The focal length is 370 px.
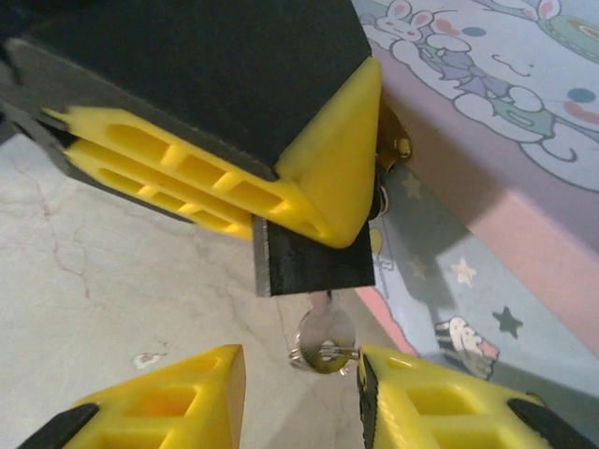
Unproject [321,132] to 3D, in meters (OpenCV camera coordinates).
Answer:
(0.005, -0.016, 0.063)

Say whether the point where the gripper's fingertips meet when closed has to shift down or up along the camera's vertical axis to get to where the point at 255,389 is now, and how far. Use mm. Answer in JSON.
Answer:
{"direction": "down", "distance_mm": 22}

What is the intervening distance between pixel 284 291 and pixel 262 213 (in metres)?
0.020

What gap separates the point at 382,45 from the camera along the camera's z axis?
0.367 ft

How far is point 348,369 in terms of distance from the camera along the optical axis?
0.429 ft

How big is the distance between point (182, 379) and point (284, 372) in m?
0.066

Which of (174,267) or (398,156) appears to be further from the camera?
(174,267)

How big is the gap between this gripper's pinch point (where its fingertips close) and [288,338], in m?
0.047

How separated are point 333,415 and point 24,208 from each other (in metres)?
0.165

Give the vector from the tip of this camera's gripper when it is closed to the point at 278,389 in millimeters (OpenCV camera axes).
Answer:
(-7, 22, 35)

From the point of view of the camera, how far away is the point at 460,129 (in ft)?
0.278

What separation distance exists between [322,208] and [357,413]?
8.8 centimetres

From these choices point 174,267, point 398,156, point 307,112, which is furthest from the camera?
point 174,267

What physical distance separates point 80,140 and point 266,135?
0.134 feet

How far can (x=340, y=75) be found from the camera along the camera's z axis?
0.218ft

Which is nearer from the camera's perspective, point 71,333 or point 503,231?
point 503,231

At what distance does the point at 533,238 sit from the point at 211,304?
0.369ft

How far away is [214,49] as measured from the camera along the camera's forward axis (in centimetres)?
5.4

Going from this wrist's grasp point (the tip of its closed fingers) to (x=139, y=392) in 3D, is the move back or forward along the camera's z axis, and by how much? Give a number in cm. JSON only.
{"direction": "back", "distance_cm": 2.4}

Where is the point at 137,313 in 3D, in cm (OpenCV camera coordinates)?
(-6.2, 3.4, 14.3)

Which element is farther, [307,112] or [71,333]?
[71,333]

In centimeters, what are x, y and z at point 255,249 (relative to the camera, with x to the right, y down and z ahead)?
(-0.9, 0.5, 8.6)

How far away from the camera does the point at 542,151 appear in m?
0.082

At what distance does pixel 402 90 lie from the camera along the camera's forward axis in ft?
0.309

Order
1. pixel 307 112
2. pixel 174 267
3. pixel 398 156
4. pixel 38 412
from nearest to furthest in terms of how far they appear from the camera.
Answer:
pixel 307 112, pixel 398 156, pixel 38 412, pixel 174 267

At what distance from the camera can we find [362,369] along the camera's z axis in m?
0.085

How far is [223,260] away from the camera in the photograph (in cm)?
15.7
